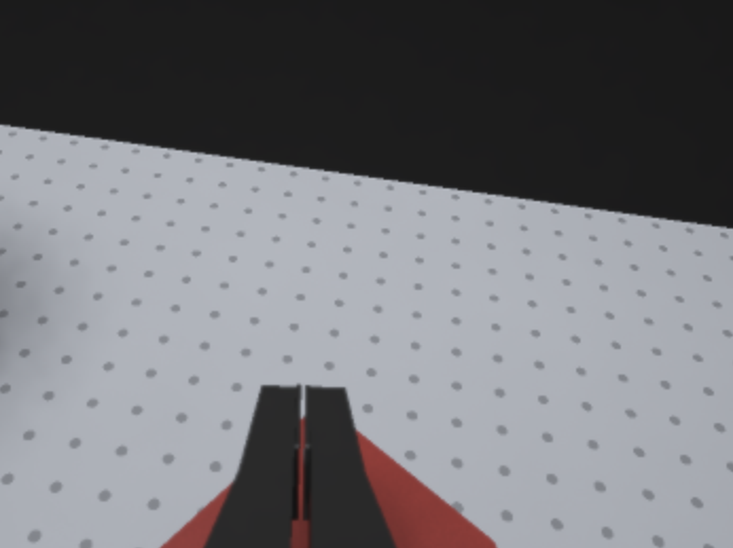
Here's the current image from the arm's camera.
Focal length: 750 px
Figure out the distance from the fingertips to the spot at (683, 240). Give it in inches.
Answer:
About 6.7 inches
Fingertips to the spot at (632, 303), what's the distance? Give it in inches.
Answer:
About 5.2 inches
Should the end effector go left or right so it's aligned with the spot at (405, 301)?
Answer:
Right
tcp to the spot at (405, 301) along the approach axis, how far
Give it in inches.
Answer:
About 3.2 inches
